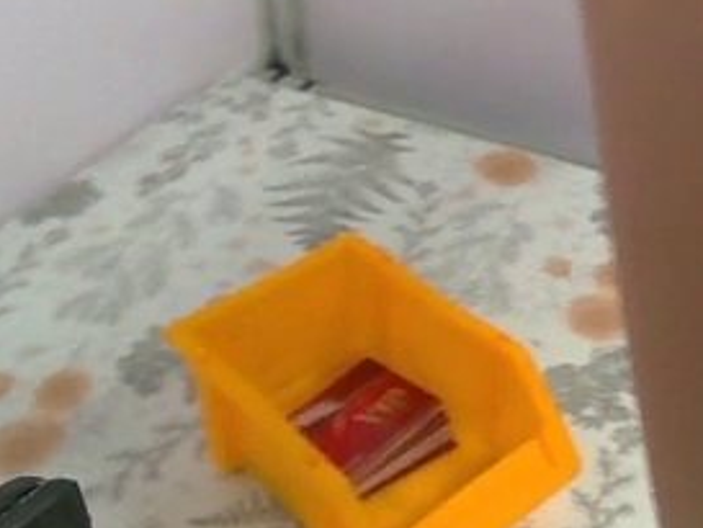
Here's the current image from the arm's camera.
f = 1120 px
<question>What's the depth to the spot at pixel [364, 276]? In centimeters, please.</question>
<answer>Along the camera's viewing axis, the spot at pixel [364, 276] is 63.1 cm out.</answer>
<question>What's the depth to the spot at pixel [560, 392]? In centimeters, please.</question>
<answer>Along the camera's viewing axis, the spot at pixel [560, 392] is 63.6 cm out.</answer>
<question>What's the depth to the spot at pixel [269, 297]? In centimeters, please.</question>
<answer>Along the camera's viewing axis, the spot at pixel [269, 297] is 61.4 cm out.</answer>
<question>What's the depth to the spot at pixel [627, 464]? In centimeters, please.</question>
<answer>Along the camera's viewing axis, the spot at pixel [627, 464] is 59.1 cm out.</answer>
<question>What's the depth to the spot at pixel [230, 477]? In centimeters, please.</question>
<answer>Along the camera's viewing axis, the spot at pixel [230, 477] is 61.5 cm out.</answer>
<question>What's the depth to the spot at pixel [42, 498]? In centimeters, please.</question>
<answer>Along the camera's viewing axis, the spot at pixel [42, 498] is 9.9 cm out.</answer>
